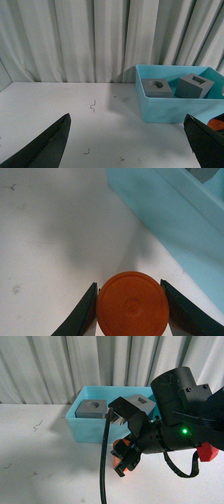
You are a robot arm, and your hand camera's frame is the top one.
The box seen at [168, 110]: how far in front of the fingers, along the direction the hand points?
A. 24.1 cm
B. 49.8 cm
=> A.
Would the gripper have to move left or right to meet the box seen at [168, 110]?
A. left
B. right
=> B.
